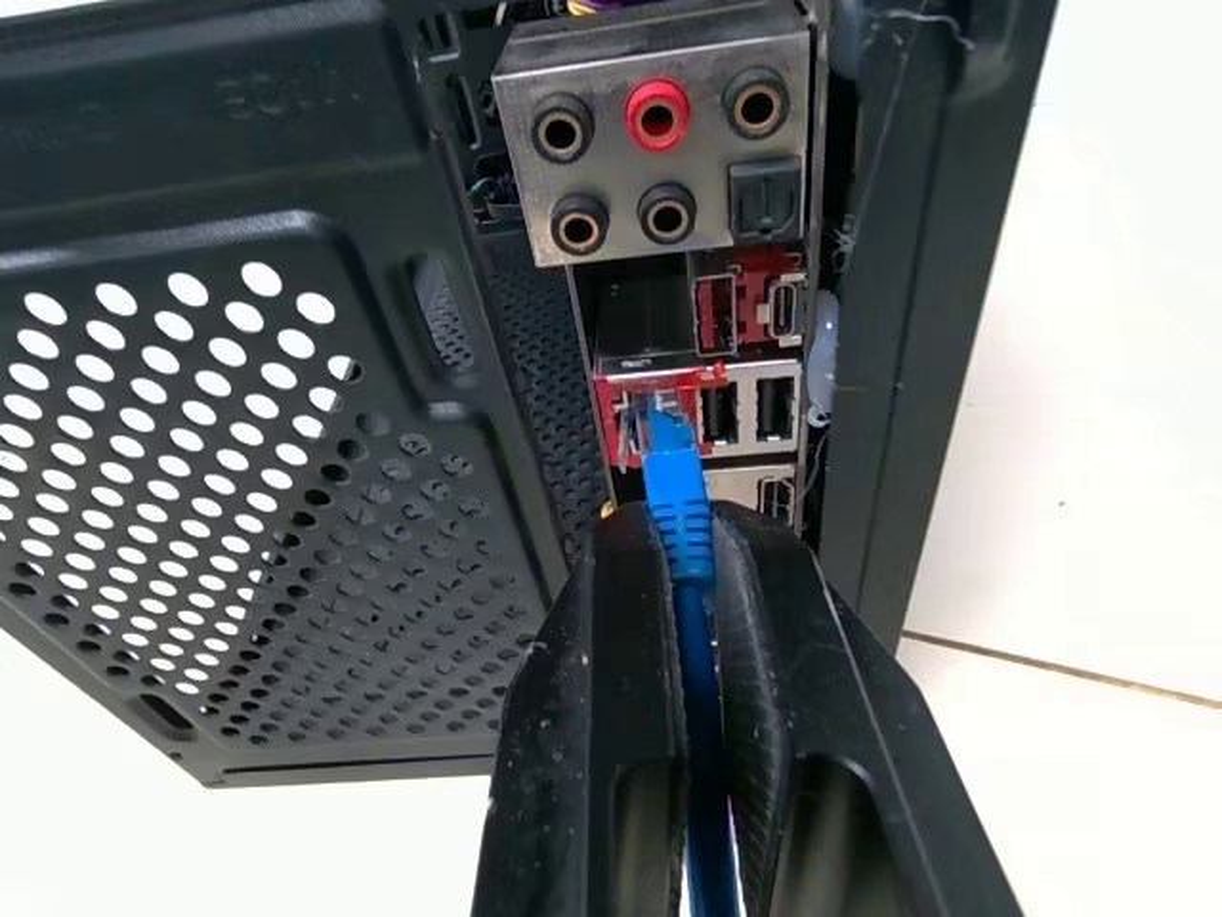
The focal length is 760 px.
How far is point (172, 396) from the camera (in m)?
0.113
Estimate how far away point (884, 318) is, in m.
0.105
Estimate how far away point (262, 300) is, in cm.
10.2
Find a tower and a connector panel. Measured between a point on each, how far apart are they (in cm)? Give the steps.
Tower: at (251, 285), depth ≈ 10.0 cm
Connector panel: at (659, 146), depth ≈ 9.1 cm
Difference across the image ≈ 5.6 cm
Depth difference = 10.0 - 9.1 = 0.9 cm
Total distance = √(difference across the image² + depth difference²) = √(5.6² + 0.9²) = 5.7 cm
